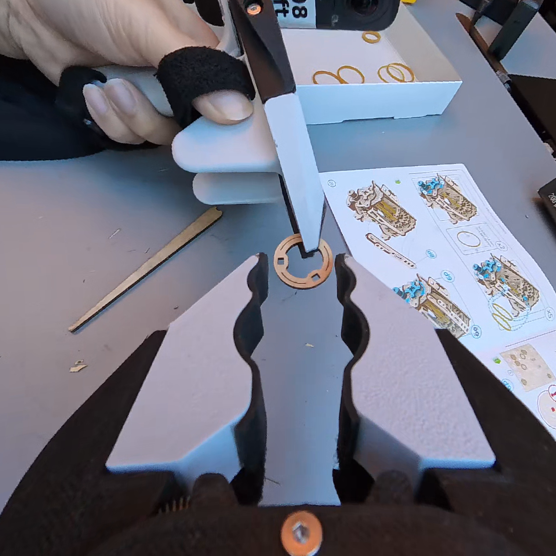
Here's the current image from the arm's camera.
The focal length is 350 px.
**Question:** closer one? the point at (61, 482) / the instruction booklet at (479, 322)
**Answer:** The point at (61, 482).

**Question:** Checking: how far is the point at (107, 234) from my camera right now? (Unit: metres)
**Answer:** Approximately 0.209 m.

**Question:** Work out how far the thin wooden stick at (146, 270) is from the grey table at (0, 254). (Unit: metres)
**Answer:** Approximately 0.070 m.

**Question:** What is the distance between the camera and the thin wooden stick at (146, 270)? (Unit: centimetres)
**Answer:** Approximately 19.9 cm.

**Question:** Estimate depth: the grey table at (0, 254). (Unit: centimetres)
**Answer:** Approximately 19.3 cm.

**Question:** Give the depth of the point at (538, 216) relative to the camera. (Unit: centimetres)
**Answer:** Approximately 28.7 cm.

